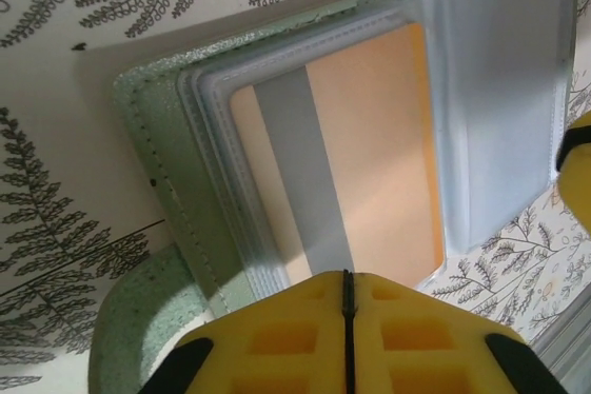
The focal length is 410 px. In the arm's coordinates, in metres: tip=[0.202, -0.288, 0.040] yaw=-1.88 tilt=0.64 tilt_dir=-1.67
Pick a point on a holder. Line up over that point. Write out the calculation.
Holder: pixel (158, 158)
Where the gripper would land: (306, 255)
Gap right in the picture ≈ -0.032 m
Gap up in the picture ≈ 0.033 m
Picture right, in the arm's axes = (cos(yaw), sin(yaw)) = (cos(-1.88), sin(-1.88)) = (-0.304, -0.953)
Picture up, in the arm's axes = (-sin(yaw), cos(yaw)) = (0.953, -0.304)
Move = gap right · picture right + gap up · picture up = -0.032 · (-0.304, -0.953) + 0.033 · (0.953, -0.304) = (0.041, 0.020) m
Goal = tip + move = (0.202, -0.288) + (0.041, 0.020) = (0.243, -0.268) m
Length of the move = √(0.041² + 0.020²) = 0.046 m
Lined up already (within 0.02 m)? 0.046 ≥ 0.02, so no
